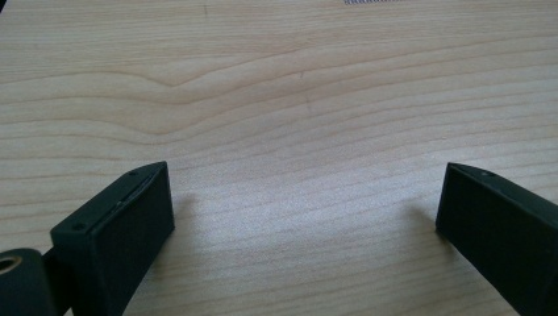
The depth of the surface at (311, 121) is 0.118 m.
The range from the camera to the surface at (152, 74) is 0.129 m.
Of the surface at (23, 94) and the surface at (378, 231), the one with the larger depth is the surface at (23, 94).
